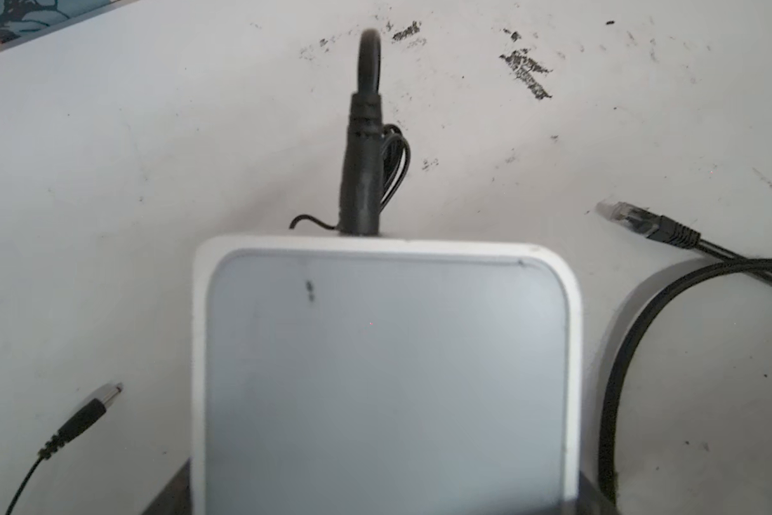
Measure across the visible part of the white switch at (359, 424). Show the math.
Real span ≈ 6.9 cm
Edge pixels: (191, 423), (580, 427)
Apparent span = sqrt((580 - 191)^2 + (427 - 423)^2) = 389 px
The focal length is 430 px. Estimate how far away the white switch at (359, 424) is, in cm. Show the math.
Distance from the camera = focal length * real span / apparent span = 430 * 6.9 / 389 = 7.6 cm
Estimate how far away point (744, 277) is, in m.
0.23
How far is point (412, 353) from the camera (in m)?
0.07
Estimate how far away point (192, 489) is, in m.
0.08
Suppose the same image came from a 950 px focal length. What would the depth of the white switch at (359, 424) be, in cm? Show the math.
Distance from the camera = focal length * real span / apparent span = 950 * 6.9 / 389 = 16.9 cm
